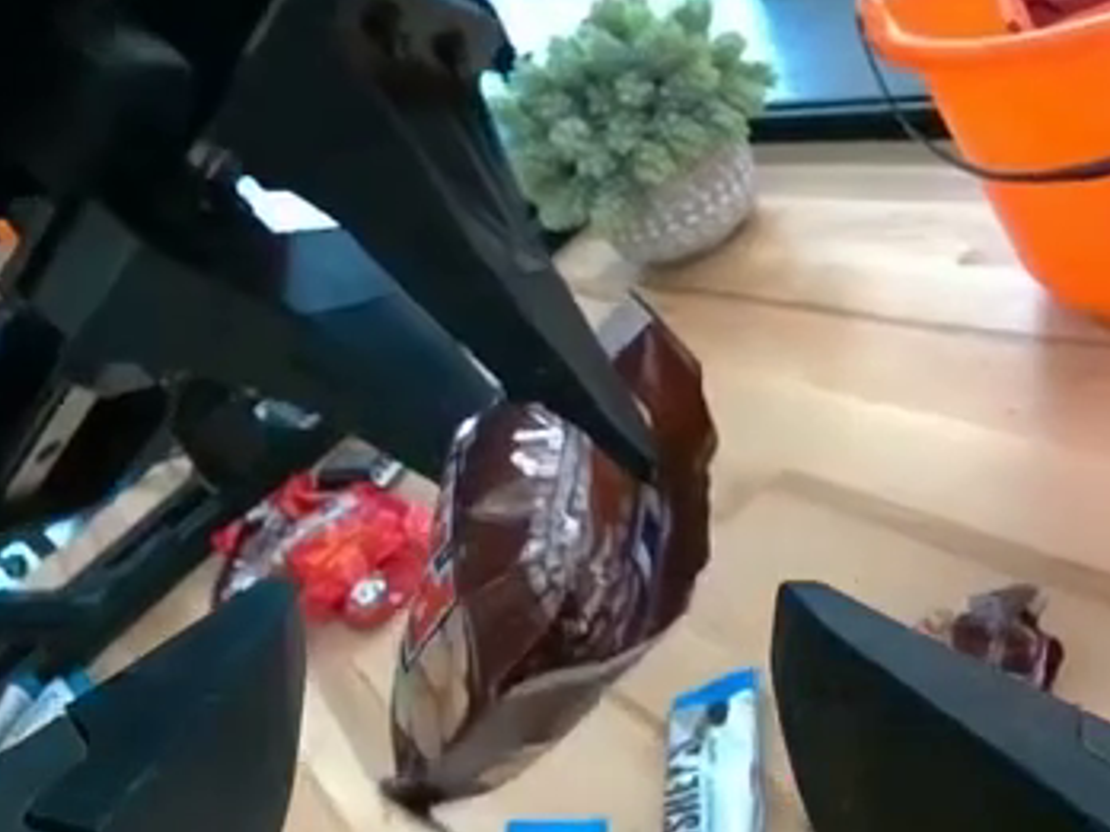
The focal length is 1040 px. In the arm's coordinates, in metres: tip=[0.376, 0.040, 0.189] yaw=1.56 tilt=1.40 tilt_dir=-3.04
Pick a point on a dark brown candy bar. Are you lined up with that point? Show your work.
Dark brown candy bar: at (569, 562)
Going straight down, the gripper lands at: (567, 637)
Gap right in the image ~ 0.002 m
Gap up in the image ~ 0.010 m
Image right, in the arm's axes = (cos(yaw), sin(yaw)) = (cos(1.56), sin(1.56)) = (0.011, 1.000)
Image up, in the arm's axes = (-sin(yaw), cos(yaw)) = (-1.000, 0.011)
Move = gap right * image right + gap up * image up = 0.002 * (0.011, 1.000) + 0.010 * (-1.000, 0.011) = (-0.010, 0.002) m
Goal = tip + move = (0.376, 0.040) + (-0.010, 0.002) = (0.366, 0.042) m
Distance to move = sqrt((-0.010)**2 + 0.002**2) = 0.010 m
Lined up (within 0.02 m)? 0.010 < 0.02, so yes
